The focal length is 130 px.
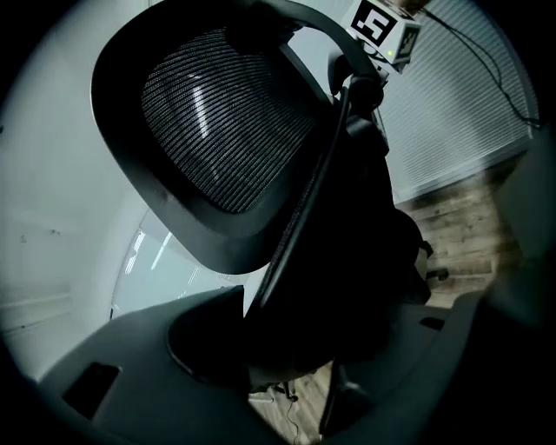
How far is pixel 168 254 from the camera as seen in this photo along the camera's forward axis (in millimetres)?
1358

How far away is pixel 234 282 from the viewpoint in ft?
5.019

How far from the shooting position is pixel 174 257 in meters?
1.370

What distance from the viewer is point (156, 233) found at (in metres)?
1.349

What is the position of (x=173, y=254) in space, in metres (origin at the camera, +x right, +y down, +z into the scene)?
(-1.320, 0.402, 1.375)

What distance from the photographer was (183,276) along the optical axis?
135.9 centimetres

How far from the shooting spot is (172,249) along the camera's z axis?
138.4 cm

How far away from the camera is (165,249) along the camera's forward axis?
1.353 metres

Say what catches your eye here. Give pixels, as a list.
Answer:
- chair (226, 131)

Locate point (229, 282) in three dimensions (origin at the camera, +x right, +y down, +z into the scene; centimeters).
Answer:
(-60.7, 76.3, 151.3)

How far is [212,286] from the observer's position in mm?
1444
